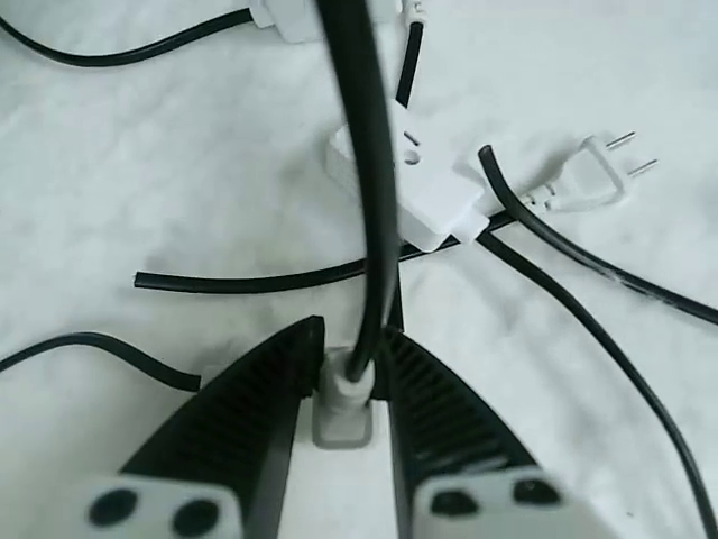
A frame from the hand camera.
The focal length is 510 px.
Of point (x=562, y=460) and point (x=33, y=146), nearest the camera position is point (x=562, y=460).
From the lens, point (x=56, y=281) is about 7.1 inches away.
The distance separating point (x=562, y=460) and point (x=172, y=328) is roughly 5.2 inches.
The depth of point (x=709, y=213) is 7.1 inches.
